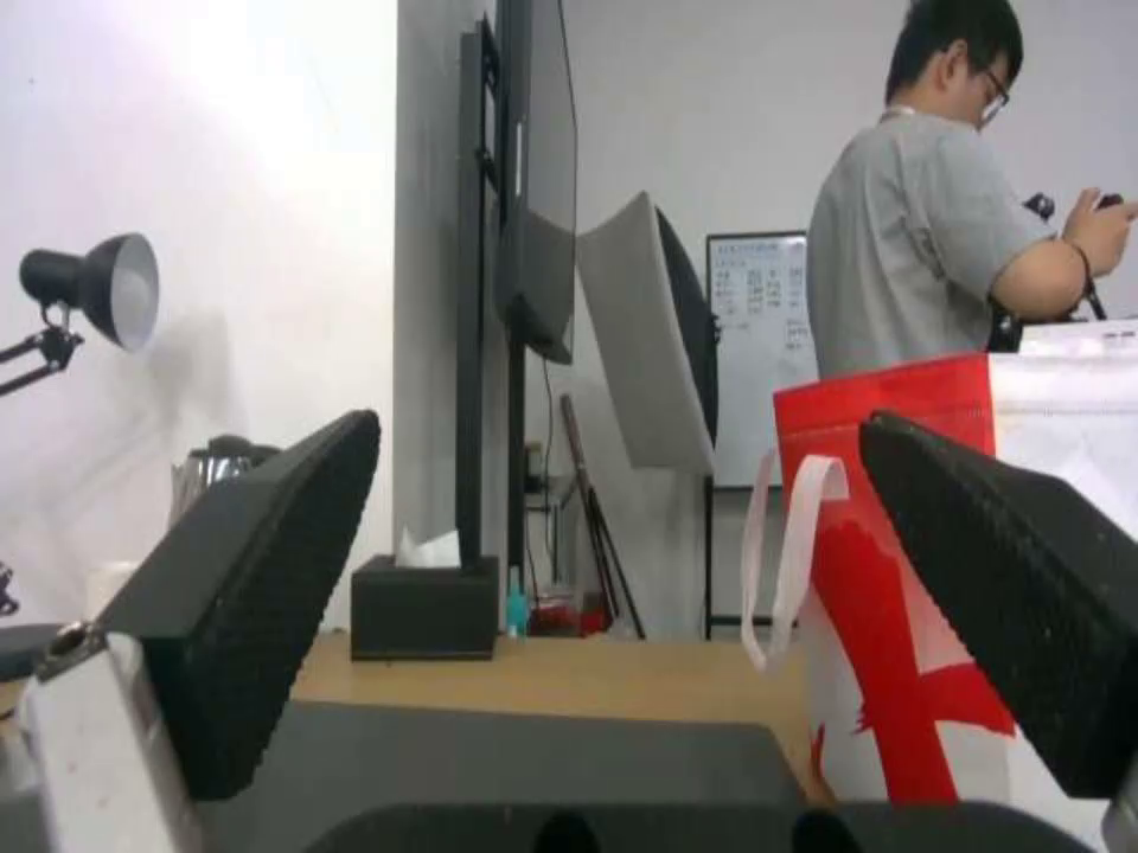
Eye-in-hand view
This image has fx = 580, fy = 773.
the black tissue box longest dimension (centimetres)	20.6
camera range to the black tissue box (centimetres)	81.7
